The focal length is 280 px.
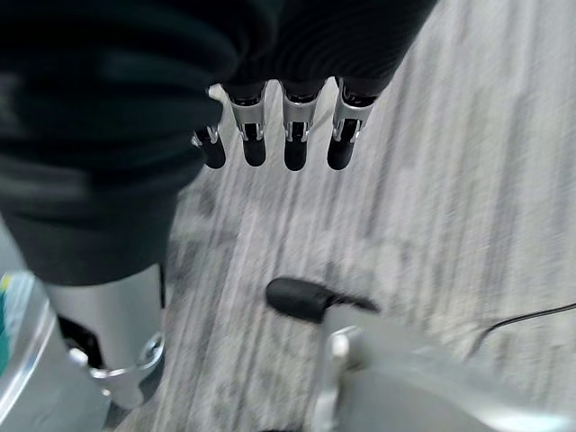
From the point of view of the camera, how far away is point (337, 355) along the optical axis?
15.1cm

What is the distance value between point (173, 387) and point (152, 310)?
453 millimetres

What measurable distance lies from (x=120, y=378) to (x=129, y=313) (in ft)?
0.071

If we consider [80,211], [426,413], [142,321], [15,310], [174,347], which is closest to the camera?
[80,211]

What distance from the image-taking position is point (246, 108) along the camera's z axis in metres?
0.139

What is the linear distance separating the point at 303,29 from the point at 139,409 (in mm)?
549

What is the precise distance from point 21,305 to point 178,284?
0.771ft

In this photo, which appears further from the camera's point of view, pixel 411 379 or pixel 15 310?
pixel 15 310

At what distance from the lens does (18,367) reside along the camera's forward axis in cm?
24.4

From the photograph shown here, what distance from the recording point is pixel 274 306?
1.436ft

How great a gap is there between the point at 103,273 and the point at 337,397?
5.46 inches

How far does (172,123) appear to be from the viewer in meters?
0.056

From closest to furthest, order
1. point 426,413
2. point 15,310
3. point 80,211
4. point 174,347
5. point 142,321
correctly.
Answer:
point 80,211 < point 142,321 < point 426,413 < point 15,310 < point 174,347

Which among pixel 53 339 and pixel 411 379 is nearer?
pixel 411 379

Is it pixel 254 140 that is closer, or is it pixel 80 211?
pixel 80 211

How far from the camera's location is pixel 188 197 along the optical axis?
0.471 meters

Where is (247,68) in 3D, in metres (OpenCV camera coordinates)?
(-0.007, -0.044, 0.078)

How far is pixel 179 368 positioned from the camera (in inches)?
17.65

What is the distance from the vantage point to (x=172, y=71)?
0.169ft

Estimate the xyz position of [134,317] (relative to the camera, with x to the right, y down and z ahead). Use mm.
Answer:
(-34, 22, 70)

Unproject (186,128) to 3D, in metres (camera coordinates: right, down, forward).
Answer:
(-0.019, -0.021, 0.061)

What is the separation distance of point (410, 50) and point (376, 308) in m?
0.418

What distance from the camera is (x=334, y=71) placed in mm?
83
